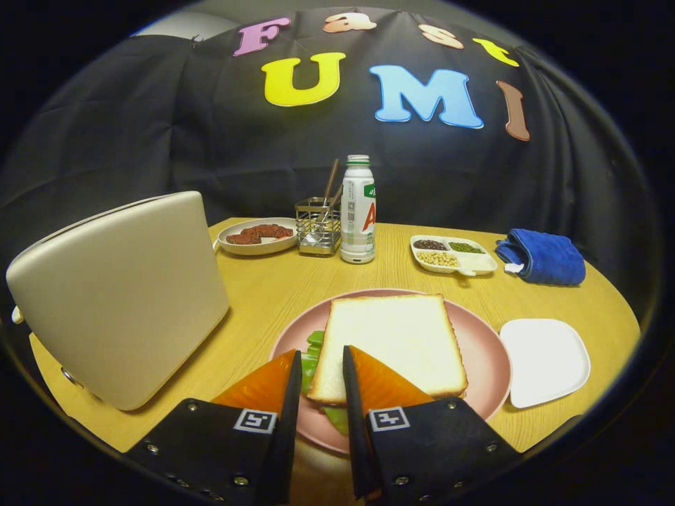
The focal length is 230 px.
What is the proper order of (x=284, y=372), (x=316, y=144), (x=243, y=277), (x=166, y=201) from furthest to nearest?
1. (x=316, y=144)
2. (x=243, y=277)
3. (x=166, y=201)
4. (x=284, y=372)

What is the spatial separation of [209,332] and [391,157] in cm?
69.0

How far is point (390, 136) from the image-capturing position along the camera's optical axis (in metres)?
0.623

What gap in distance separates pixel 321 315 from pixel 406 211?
0.572 m

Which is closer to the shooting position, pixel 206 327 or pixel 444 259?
pixel 206 327

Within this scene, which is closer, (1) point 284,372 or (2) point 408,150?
(1) point 284,372

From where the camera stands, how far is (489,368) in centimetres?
14.5

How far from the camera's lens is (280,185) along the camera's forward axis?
73.5 cm

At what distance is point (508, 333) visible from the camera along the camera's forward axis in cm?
19.8

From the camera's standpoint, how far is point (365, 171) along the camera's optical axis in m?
0.344

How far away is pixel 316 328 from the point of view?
8.51 inches

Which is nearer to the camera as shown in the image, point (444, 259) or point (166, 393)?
point (166, 393)

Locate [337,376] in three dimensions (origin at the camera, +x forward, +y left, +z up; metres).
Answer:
(0.136, -0.001, -0.096)

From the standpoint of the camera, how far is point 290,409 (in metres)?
0.073

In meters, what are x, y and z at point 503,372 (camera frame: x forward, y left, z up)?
(0.130, -0.144, -0.112)

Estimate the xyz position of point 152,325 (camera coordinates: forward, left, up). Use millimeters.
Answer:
(133, 148, -65)

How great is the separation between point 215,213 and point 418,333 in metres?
0.881

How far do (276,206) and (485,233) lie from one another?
0.669 metres

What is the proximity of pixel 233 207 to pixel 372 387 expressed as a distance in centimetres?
84.9

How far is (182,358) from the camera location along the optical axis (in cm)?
15.8

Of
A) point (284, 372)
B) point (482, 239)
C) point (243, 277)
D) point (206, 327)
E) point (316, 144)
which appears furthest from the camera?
point (316, 144)

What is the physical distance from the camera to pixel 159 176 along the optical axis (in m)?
0.702

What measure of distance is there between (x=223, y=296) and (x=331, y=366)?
162 mm
